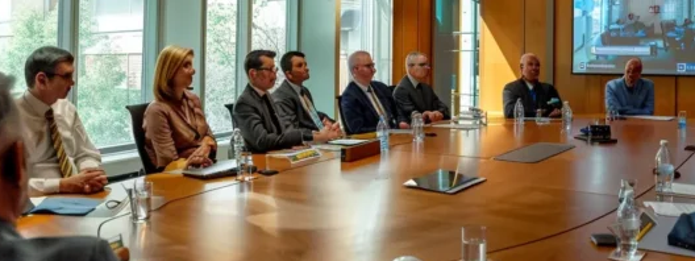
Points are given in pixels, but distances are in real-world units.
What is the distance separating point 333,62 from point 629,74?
3.70m

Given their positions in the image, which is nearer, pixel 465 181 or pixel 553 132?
pixel 465 181

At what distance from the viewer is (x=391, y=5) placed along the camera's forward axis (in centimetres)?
1004

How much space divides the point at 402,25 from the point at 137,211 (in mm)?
7903

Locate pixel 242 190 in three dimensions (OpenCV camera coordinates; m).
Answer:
(-0.41, 0.24, 2.90)

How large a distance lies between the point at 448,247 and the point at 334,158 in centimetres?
187

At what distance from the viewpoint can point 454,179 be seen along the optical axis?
9.73 ft

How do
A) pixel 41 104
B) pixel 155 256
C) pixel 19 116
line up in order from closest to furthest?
pixel 19 116, pixel 155 256, pixel 41 104

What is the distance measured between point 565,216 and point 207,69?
20.2 feet

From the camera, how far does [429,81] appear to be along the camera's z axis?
32.5 ft

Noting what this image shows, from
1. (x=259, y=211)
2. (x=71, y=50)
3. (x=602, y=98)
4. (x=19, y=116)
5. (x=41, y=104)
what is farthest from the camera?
(x=602, y=98)

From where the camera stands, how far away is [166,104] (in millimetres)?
4127

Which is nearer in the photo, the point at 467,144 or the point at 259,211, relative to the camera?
the point at 259,211

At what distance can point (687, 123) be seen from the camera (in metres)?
5.71

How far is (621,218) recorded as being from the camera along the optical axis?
179 cm

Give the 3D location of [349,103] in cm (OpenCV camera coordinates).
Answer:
(3, -22, 571)

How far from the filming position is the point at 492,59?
914cm

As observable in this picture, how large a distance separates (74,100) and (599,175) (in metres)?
5.22

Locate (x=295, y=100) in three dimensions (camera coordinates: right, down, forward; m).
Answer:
(-0.36, -0.21, 5.11)

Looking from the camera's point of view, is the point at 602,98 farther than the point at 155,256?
Yes

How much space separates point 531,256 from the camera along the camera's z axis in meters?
1.84

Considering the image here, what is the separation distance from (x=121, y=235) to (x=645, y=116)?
17.4 ft

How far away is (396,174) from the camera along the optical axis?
3216 millimetres
